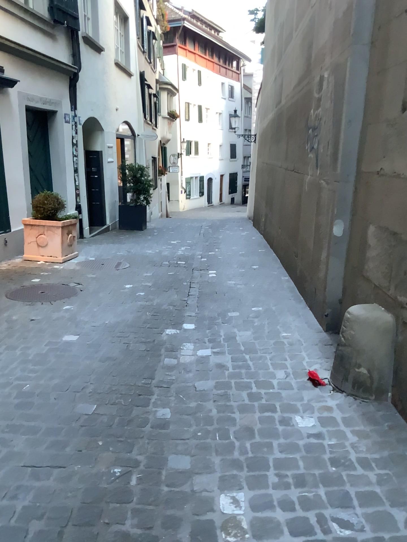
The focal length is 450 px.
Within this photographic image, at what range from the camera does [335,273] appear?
336cm

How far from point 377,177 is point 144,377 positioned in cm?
187

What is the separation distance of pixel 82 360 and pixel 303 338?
1.58m

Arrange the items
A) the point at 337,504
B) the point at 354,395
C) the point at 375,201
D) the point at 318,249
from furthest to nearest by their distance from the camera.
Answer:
the point at 318,249
the point at 375,201
the point at 354,395
the point at 337,504

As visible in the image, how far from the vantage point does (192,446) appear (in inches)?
80.4

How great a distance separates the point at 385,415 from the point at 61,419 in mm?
1636

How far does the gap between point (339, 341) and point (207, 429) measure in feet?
3.17

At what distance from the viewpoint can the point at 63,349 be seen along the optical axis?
3084mm

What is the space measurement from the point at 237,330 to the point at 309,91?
244 centimetres

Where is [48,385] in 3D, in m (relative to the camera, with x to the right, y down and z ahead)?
(-0.88, 0.68, 2.56)

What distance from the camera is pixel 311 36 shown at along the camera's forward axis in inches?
169

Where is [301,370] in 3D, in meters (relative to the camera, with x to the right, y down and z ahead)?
(0.61, 0.66, 2.80)

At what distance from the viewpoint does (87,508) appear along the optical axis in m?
1.65

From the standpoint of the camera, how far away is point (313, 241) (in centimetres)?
401

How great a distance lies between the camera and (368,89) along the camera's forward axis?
2.84m

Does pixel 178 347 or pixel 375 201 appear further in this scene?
pixel 178 347

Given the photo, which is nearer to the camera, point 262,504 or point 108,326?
point 262,504

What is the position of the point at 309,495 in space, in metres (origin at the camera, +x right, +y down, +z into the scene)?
(0.41, 0.88, 1.73)

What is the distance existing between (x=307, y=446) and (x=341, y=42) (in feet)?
8.81

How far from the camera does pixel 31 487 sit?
175 centimetres

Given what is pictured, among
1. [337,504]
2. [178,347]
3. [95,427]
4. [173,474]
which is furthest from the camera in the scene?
[178,347]

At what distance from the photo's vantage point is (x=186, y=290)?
476 cm
